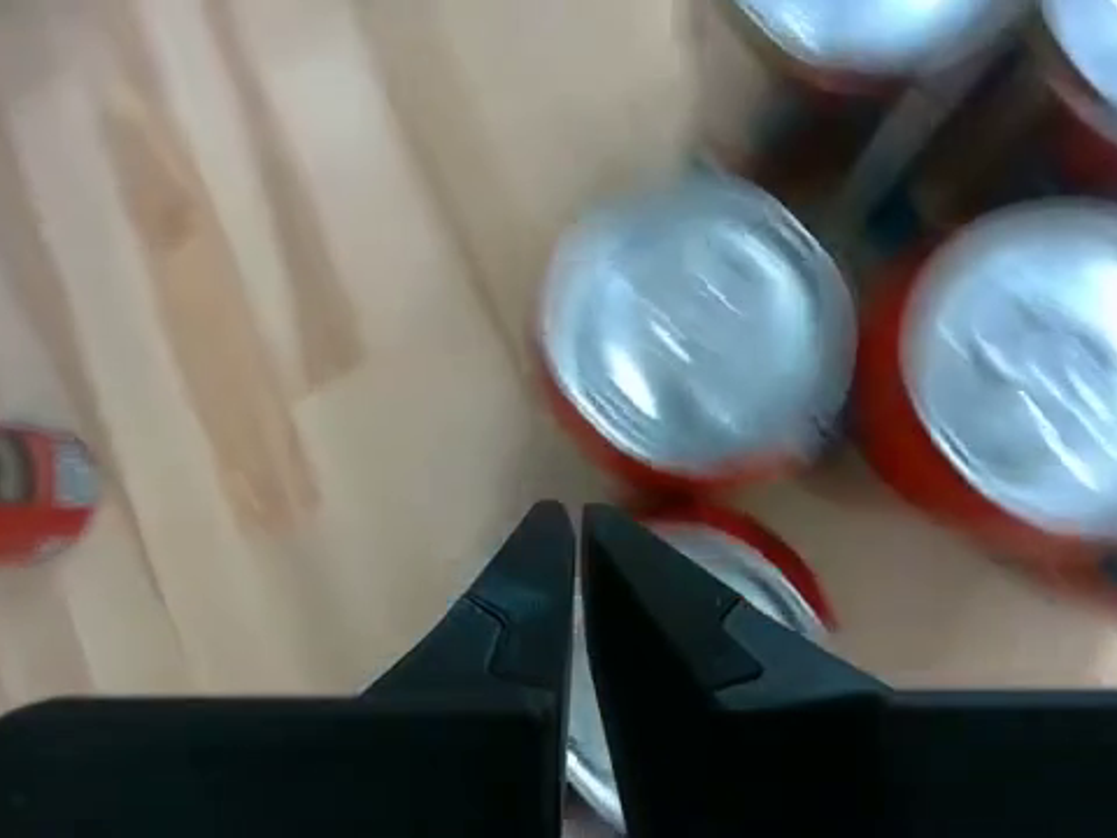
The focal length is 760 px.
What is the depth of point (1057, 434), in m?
0.132
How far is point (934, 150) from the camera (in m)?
0.174
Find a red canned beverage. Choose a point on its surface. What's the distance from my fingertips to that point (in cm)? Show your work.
Where the fingertips would meet: pixel (588, 545), depth: about 10.9 cm
Red canned beverage: pixel (1062, 396), depth: about 13.2 cm
Forward = object depth - fingertip depth = 13.2 - 10.9 = 2.3 cm
Right of the fingertips: about 8.6 cm
Down from the fingertips: about -2.2 cm
Distance = sqrt(forward^2 + right^2 + down^2) = sqrt(2.3^2 + 8.6^2 + (-2.2)^2) = 9.2 cm
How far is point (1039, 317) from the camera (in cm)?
13.3
